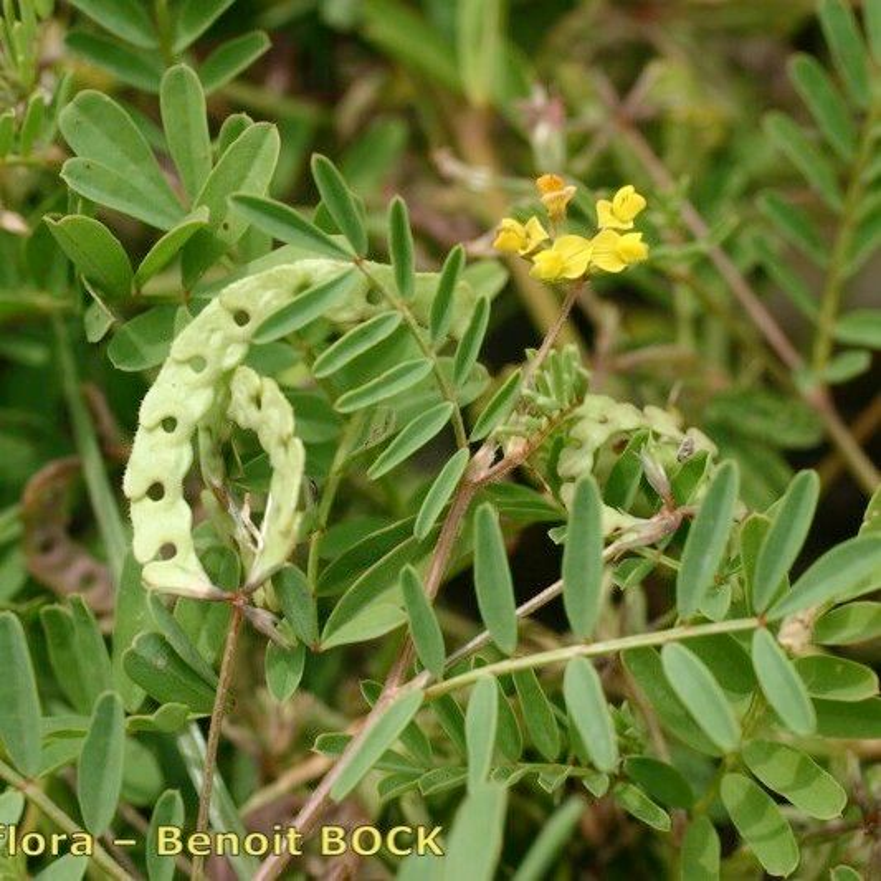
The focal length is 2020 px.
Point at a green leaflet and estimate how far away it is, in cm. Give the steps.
Pixel: (584, 557)
Endpoints: (582, 637), (589, 475)
Size in the image = sqrt((589 - 582)^2 + (637 - 475)^2) = 162 px
True size ≈ 1.2 cm
Distance from the camera = focal length * true size / size in the image = 2020 * 1.2 / 162 = 15.0 cm
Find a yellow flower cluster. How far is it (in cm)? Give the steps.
Pixel: (576, 247)
Endpoints: (493, 243), (642, 233)
Size in the image = sqrt((642 - 493)^2 + (243 - 233)^2) = 149 px
True size ≈ 1.2 cm
Distance from the camera = focal length * true size / size in the image = 2020 * 1.2 / 149 = 16.3 cm
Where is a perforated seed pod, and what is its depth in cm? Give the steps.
Pixel: (195, 405)
Endpoints: (152, 584), (268, 270)
Size in the image = sqrt((268 - 152)^2 + (584 - 270)^2) = 335 px
True size ≈ 2.6 cm
Distance from the camera = focal length * true size / size in the image = 2020 * 2.6 / 335 = 15.7 cm
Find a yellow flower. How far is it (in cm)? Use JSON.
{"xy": [562, 258], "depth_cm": 15.7}
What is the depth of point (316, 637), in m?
0.161
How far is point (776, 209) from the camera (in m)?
0.215
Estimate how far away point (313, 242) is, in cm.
16.1
